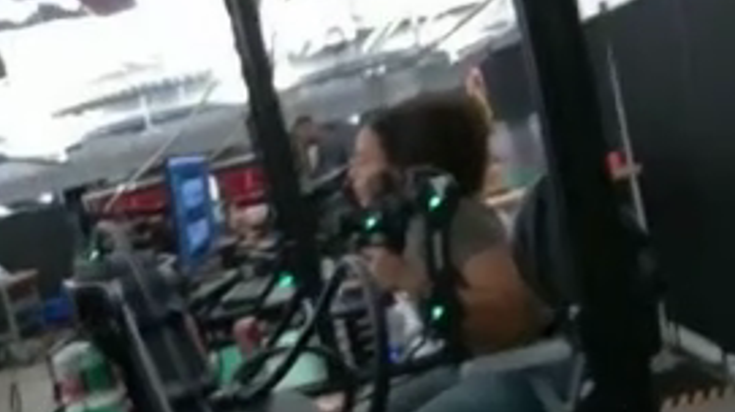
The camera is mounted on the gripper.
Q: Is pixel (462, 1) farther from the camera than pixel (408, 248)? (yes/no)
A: yes
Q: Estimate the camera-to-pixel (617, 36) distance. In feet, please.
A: 15.6
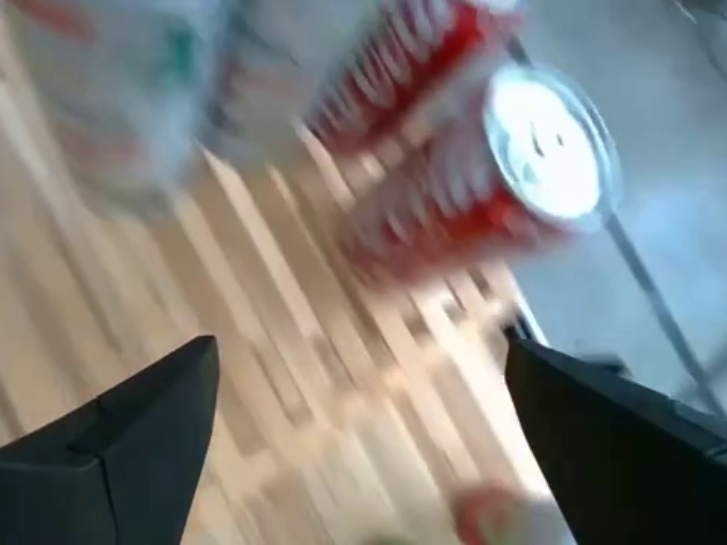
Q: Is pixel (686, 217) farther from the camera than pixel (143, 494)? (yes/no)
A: yes
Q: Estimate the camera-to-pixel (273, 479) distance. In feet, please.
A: 0.7
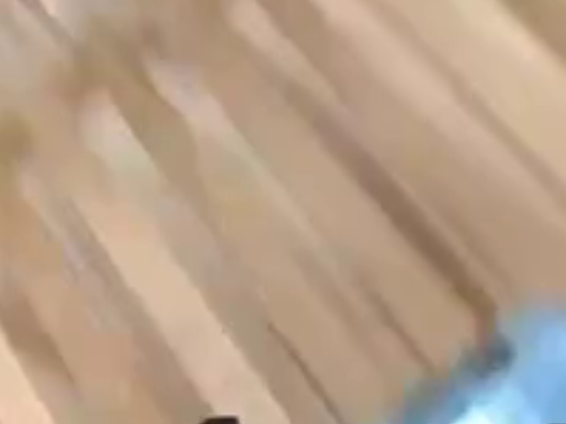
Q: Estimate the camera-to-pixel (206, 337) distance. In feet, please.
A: 0.8
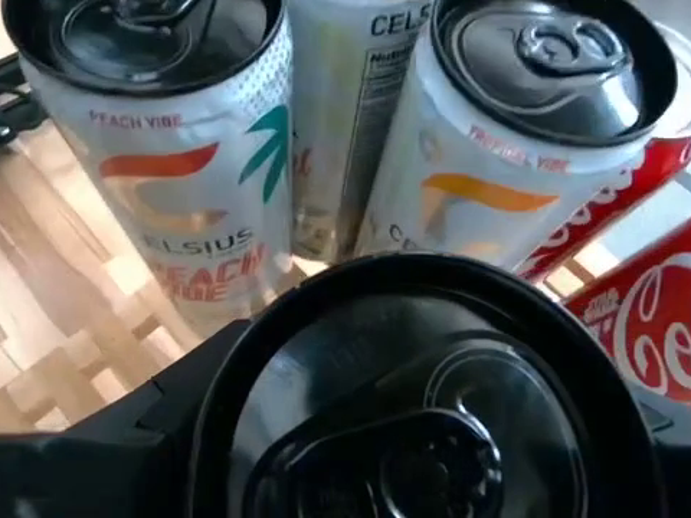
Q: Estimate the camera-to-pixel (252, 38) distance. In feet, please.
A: 0.3
